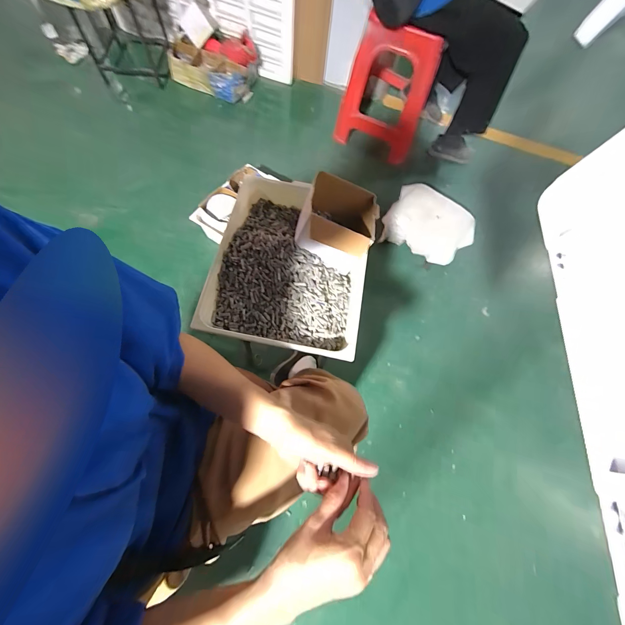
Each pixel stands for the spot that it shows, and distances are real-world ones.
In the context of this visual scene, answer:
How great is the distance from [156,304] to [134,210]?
1020 mm

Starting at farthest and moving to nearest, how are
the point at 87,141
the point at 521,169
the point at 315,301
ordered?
1. the point at 521,169
2. the point at 87,141
3. the point at 315,301

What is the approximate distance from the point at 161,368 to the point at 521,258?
152.3cm

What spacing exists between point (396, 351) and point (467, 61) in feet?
3.796

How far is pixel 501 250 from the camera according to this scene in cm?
132.2

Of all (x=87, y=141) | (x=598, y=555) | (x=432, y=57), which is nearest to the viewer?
(x=598, y=555)

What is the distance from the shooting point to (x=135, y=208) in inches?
44.45

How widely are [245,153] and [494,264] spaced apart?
1.312 m

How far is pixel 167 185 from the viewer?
1.215 metres

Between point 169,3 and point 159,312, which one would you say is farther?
point 169,3

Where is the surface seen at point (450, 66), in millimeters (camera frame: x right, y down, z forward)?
(556, -992, 1120)

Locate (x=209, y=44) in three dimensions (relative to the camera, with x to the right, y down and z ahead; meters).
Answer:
(-0.492, -1.281, 1.329)

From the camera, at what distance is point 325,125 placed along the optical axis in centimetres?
146.8

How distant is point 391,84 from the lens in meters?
1.392

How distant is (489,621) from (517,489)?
35.8cm

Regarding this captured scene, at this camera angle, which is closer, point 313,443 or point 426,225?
point 313,443

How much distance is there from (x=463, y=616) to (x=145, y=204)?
1725 mm

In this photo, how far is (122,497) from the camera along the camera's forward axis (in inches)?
9.71

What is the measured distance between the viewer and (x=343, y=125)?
1.301m

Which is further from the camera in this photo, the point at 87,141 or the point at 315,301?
the point at 87,141

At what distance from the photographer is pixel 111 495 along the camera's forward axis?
0.760 feet

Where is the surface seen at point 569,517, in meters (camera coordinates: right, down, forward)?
(0.814, 0.648, 0.879)

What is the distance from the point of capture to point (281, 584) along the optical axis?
26.3 cm
